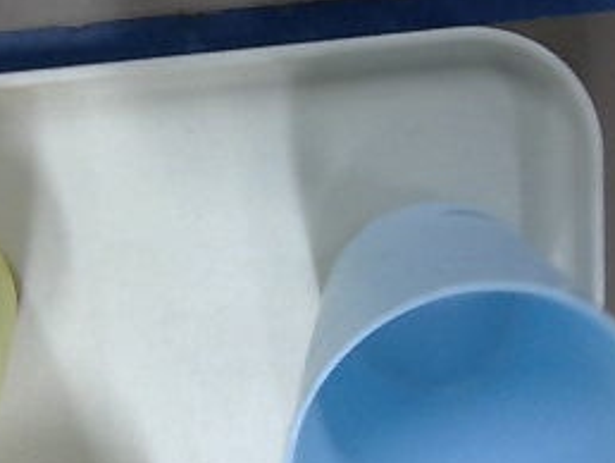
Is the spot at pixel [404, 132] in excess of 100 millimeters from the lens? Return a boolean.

True

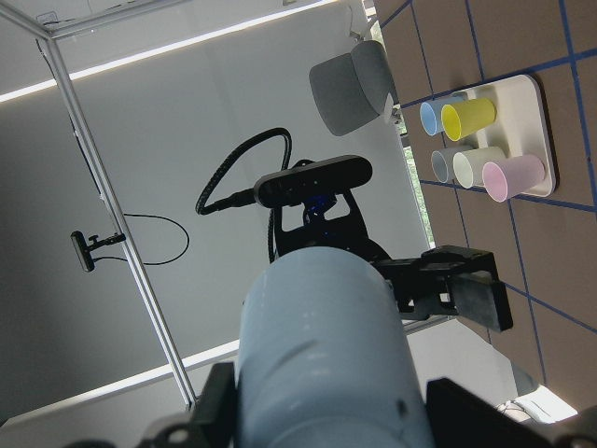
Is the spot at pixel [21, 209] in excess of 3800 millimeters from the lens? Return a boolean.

False

